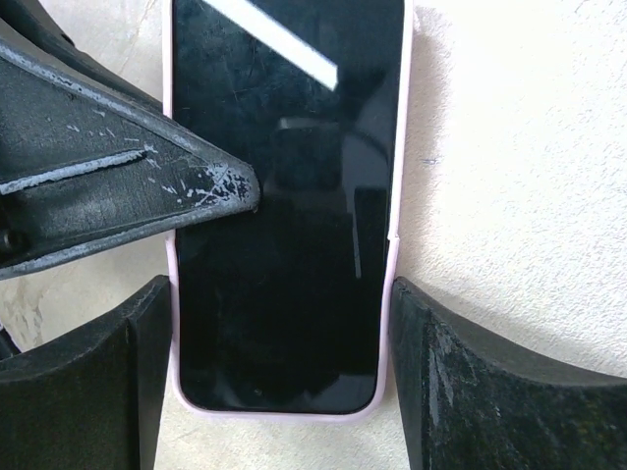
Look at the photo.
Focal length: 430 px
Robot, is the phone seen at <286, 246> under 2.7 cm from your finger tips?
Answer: yes
